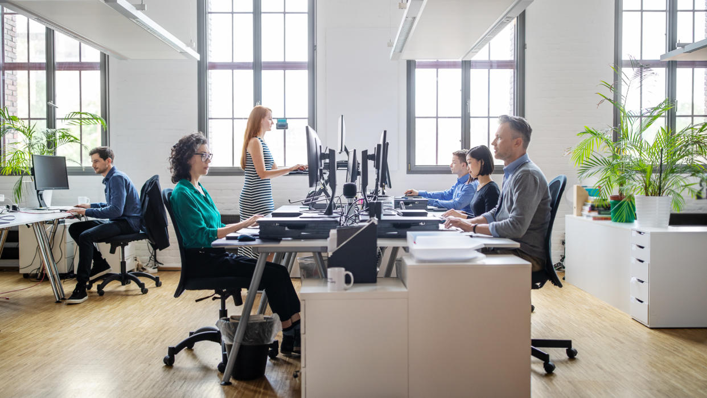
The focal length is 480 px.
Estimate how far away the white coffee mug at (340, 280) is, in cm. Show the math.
Opposite edges: (327, 278), (354, 278)
Physical size: about 10.8 cm
Size in the image = 354 - 327 = 27 px
Distance from the camera = focal length * physical size / size in the image = 480 * 10.8 / 27 = 192.0 cm
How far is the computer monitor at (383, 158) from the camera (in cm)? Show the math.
Opposite edges: (382, 133), (383, 192)
Physical size: about 34.1 cm
Size in the image = sqrt((383 - 382)^2 + (192 - 133)^2) = 59 px
Distance from the camera = focal length * physical size / size in the image = 480 * 34.1 / 59 = 277.4 cm
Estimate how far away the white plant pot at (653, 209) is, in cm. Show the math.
Opposite edges: (635, 209), (671, 209)
Physical size: about 24.4 cm
Size in the image = 671 - 635 = 36 px
Distance from the camera = focal length * physical size / size in the image = 480 * 24.4 / 36 = 325.3 cm
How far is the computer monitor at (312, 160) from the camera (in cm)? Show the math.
Opposite edges: (312, 128), (315, 188)
Physical size: about 33.5 cm
Size in the image = sqrt((315 - 312)^2 + (188 - 128)^2) = 60 px
Distance from the camera = focal length * physical size / size in the image = 480 * 33.5 / 60 = 268.0 cm
